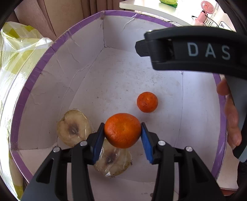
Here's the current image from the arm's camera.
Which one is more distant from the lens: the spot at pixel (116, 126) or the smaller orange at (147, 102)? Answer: The smaller orange at (147, 102)
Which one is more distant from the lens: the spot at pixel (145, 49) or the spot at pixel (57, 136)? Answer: The spot at pixel (57, 136)
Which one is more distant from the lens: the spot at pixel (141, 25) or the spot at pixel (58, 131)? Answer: The spot at pixel (141, 25)
